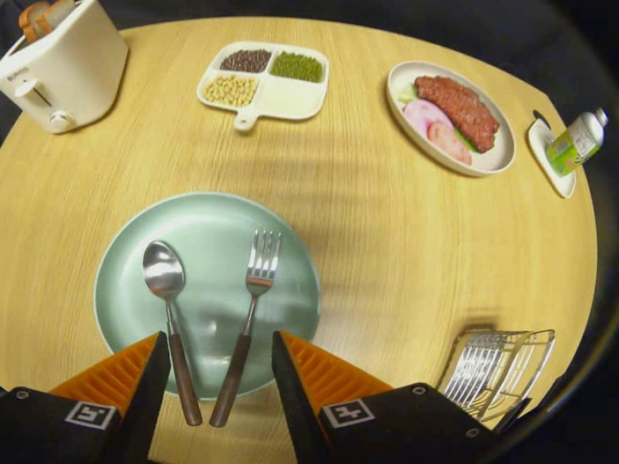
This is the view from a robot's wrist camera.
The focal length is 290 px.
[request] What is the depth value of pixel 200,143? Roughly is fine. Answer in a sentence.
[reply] The distance between the lens and pixel 200,143 is 32 centimeters.
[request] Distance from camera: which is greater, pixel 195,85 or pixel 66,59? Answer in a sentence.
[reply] From the camera's viewpoint, the farther of pixel 195,85 and pixel 66,59 is pixel 195,85.
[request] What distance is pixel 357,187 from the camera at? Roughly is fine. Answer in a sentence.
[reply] Pixel 357,187 lies at roughly 32 centimeters from the camera.
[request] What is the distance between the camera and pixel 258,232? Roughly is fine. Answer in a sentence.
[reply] From where the picture was taken, pixel 258,232 is about 27 centimeters away.
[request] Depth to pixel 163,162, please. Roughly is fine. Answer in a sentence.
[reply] From the lens, pixel 163,162 is about 30 centimeters away.
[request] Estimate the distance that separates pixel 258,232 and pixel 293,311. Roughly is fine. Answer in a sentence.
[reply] The distance from pixel 258,232 to pixel 293,311 is 9 centimeters.
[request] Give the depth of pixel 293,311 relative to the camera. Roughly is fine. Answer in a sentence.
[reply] Pixel 293,311 is at a depth of 26 centimeters.
